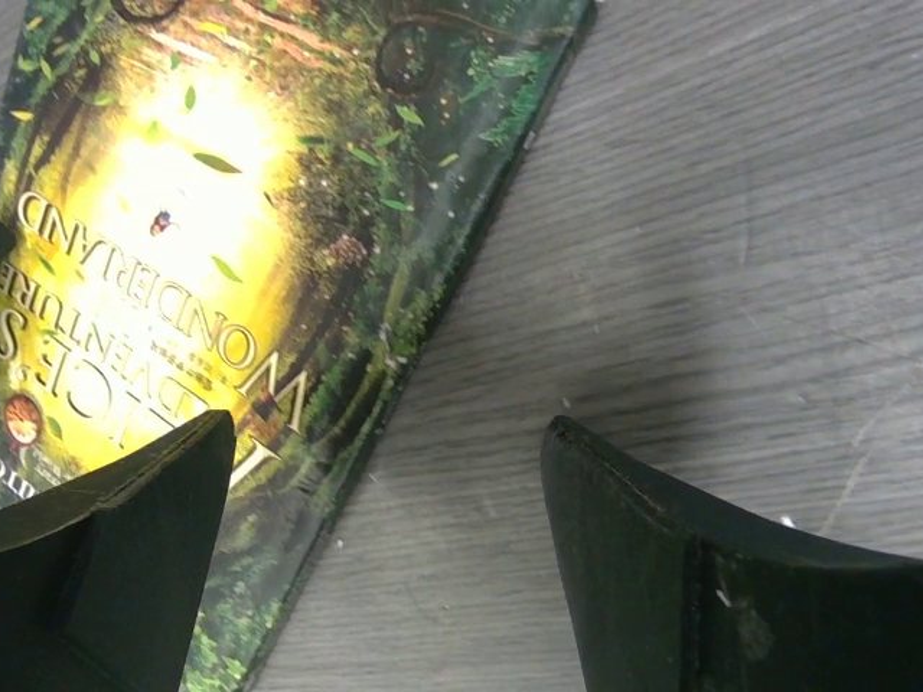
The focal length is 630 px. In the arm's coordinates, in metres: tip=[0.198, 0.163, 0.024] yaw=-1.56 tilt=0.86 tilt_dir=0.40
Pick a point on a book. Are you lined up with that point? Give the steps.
Book: at (257, 152)
Going straight down, the gripper lands at: (411, 416)
Gap right in the picture ≈ -0.035 m
Gap up in the picture ≈ 0.067 m
Picture right, in the arm's axes = (cos(yaw), sin(yaw)) = (cos(-1.56), sin(-1.56)) = (0.011, -1.000)
Picture up, in the arm's axes = (-sin(yaw), cos(yaw)) = (1.000, 0.011)
Move = gap right × picture right + gap up × picture up = -0.035 × (0.011, -1.000) + 0.067 × (1.000, 0.011) = (0.067, 0.036) m
Target = tip + move = (0.198, 0.163) + (0.067, 0.036) = (0.265, 0.199) m
Length of the move = √(0.067² + 0.036²) = 0.076 m
Lined up (within 0.02 m)? 0.076 ≥ 0.02, so no
